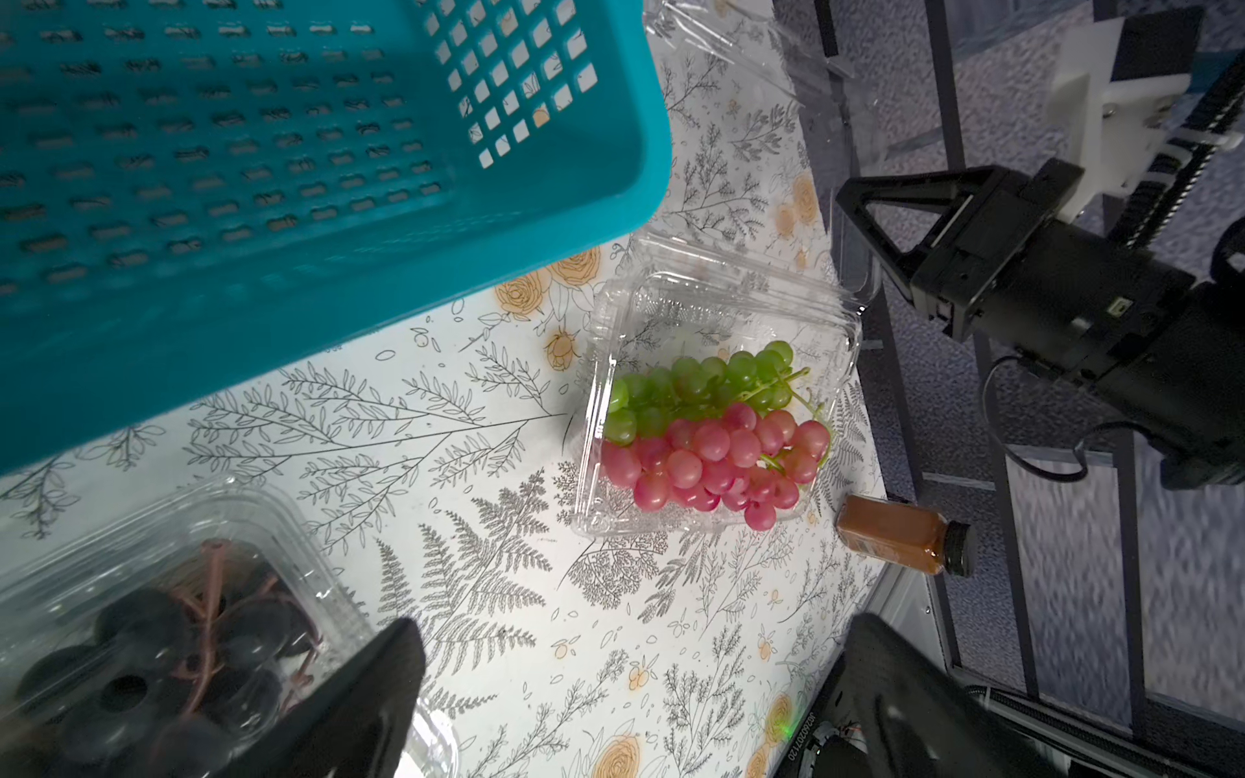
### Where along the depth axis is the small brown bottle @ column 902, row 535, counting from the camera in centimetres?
39.5

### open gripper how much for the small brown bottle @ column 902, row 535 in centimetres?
5.3

